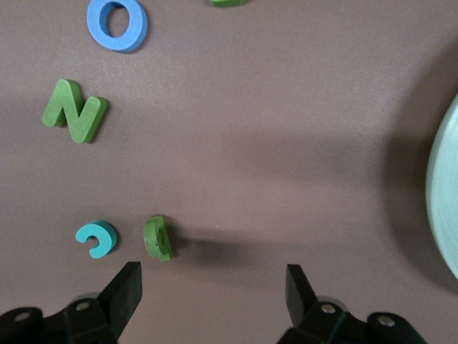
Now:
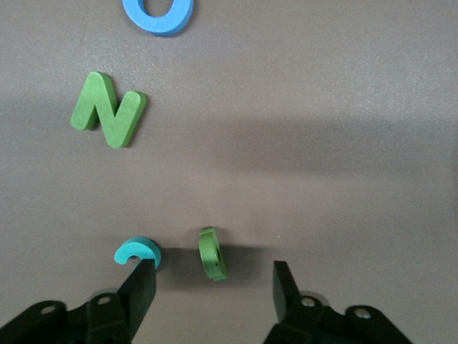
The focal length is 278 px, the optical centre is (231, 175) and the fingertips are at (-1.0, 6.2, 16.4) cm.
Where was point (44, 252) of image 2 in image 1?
[17, 229]
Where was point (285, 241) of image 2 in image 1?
[232, 232]
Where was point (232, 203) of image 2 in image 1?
[179, 196]
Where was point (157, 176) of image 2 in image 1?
[115, 169]
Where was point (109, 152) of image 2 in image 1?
[74, 146]
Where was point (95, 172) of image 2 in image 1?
[62, 162]
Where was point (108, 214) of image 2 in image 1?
[72, 199]
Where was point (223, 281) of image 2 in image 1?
[170, 262]
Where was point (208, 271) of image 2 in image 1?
[150, 250]
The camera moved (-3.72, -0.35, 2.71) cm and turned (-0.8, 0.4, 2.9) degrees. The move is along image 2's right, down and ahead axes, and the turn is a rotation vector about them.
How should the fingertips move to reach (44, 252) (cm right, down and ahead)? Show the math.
In image 1: (17, 229)
Lens distortion: small
With the camera's turn undone = (17, 229) rotated by (0.8, -0.4, -2.9) degrees = (17, 236)
Shift in x = 17 − 44 = -27 px
Pixels from centre = 17 − 231 = -214 px
Depth = (focal length × move right − pixels from centre × move ahead) / shift = (278 × (-3.72) − (-214) × 2.71) / (-27) = (-1034.16 − (-579.94)) / (-27) = -454.22 / (-27) = 16.8 cm
Right of the camera = (x − centre x) × depth / focal length = (44 − 231) × 16.8 / 278 = -11.3 cm
Down from the camera = (y − centre y) × depth / focal length = (252 − 175) × 16.8 / 278 = 4.7 cm
Offset = (right, down, depth) − fingertips = (-11.3, 4.7, 16.8) − (-1.0, 6.2, 16.4) = (-10.3, -1.5, 0.4) cm
If I closed now, would that point be between the fingertips? no
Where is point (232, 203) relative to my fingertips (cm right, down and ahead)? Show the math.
In image 1: (179, 196)
Lens distortion: small
With the camera's turn undone = (179, 196) rotated by (0.8, -0.4, -2.9) degrees = (178, 195)
Shift in x = 178 − 232 = -54 px
Pixels from centre = 178 − 231 = -53 px
Depth = (focal length × move right − pixels from centre × move ahead) / shift = (278 × (-3.72) − (-53) × 2.71) / (-54) = (-1034.16 − (-143.63)) / (-54) = -890.53 / (-54) = 16.5 cm
Right of the camera = (x − centre x) × depth / focal length = (232 − 231) × 16.5 / 278 = 0.1 cm
Down from the camera = (y − centre y) × depth / focal length = (203 − 175) × 16.5 / 278 = 1.7 cm
Offset = (right, down, depth) − fingertips = (0.1, 1.7, 16.5) − (-1.0, 6.2, 16.4) = (1.1, -4.5, 0.1) cm
If I closed now, would that point be between the fingertips? no
